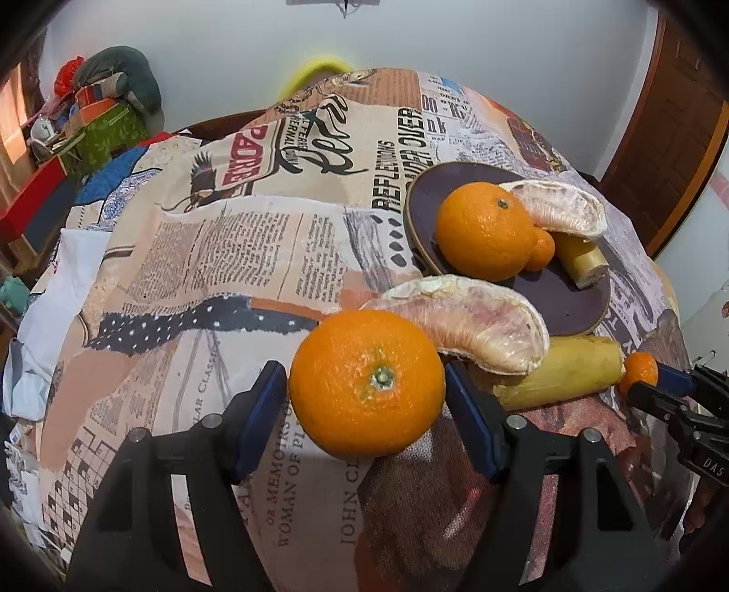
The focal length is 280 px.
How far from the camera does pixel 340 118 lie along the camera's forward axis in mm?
368

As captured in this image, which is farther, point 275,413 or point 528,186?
point 528,186

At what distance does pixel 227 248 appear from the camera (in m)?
0.17

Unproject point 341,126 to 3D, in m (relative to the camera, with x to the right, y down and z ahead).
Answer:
(-0.035, -0.253, 0.368)

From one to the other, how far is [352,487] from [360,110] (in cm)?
48.3

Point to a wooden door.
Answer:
(675, 119)

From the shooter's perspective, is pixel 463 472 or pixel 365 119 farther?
pixel 365 119

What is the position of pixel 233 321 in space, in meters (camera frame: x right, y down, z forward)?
(-0.070, 0.015, 0.139)

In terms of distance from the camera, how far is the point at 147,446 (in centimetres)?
5.2

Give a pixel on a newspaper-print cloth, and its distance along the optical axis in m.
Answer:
(219, 255), 0.170 m

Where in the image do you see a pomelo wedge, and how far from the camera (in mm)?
[479,326], 123 mm

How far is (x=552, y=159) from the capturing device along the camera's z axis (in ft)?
1.20

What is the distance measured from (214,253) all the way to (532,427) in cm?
20.0

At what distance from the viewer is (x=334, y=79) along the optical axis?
0.46m

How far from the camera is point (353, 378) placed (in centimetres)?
9.0

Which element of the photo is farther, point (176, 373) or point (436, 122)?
point (436, 122)

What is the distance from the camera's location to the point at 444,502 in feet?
0.32

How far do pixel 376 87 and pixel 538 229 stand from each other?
1.414 feet

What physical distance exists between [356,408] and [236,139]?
32.0 cm

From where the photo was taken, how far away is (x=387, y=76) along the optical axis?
1.428 feet
